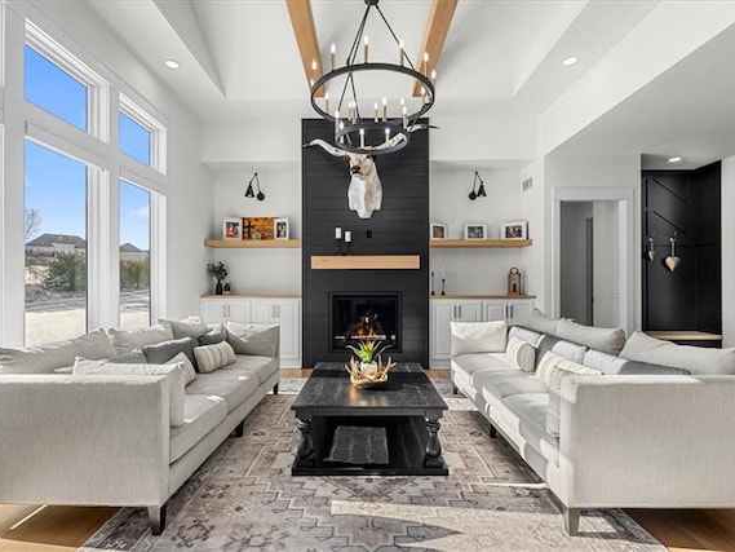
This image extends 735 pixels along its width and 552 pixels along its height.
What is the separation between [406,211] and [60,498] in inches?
177

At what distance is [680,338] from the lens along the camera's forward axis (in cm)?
568

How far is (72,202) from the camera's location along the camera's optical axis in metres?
3.43

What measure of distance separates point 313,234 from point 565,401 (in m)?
4.08

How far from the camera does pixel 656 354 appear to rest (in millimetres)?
2423

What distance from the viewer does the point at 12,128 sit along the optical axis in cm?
265

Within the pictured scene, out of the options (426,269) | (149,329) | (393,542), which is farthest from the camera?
(426,269)

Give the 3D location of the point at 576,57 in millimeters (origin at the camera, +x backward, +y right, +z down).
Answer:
(-4027, 1942, -2027)

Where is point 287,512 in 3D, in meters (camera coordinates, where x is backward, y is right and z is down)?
(-2.21, -0.41, 1.21)

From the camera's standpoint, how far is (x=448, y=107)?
207 inches

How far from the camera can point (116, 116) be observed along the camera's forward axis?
378 cm

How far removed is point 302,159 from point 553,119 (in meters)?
3.10

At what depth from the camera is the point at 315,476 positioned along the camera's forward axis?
8.48 ft

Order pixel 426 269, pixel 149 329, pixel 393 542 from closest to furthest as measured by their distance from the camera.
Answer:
pixel 393 542, pixel 149 329, pixel 426 269

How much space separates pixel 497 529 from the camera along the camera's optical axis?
207 centimetres

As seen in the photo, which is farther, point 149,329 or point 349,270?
point 349,270

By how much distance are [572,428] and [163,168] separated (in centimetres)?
456

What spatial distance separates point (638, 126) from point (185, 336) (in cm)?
480

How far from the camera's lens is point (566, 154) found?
17.5 ft

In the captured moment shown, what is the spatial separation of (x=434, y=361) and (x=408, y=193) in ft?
7.27

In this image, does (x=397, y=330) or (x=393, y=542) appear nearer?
(x=393, y=542)

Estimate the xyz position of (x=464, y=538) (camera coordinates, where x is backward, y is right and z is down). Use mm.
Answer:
(-1995, 446, 1209)
